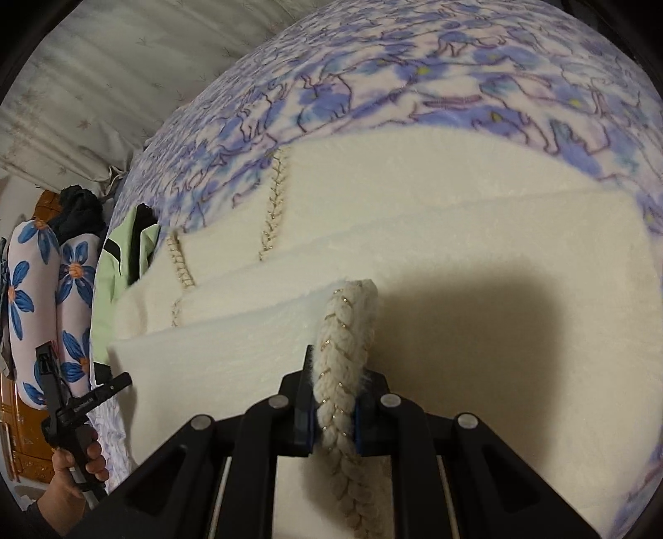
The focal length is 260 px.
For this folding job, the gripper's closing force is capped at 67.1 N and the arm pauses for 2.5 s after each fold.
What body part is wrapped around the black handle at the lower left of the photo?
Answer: A human hand
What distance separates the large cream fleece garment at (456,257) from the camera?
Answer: Approximately 0.119 m.
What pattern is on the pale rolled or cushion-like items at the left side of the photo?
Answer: They have large blue flowers with orange centers.
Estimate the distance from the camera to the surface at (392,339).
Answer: Approximately 0.123 m.
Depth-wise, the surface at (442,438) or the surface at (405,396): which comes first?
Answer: The surface at (442,438).
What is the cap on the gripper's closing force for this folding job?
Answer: 67.1 N
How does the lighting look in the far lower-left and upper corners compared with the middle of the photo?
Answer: Darker at the corners
